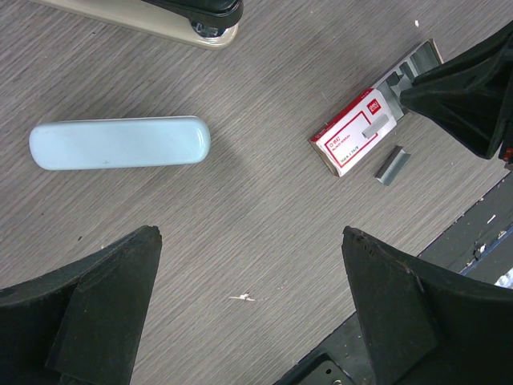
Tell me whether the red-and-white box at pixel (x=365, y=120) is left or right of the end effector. right
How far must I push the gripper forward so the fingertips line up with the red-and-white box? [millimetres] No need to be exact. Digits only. 130
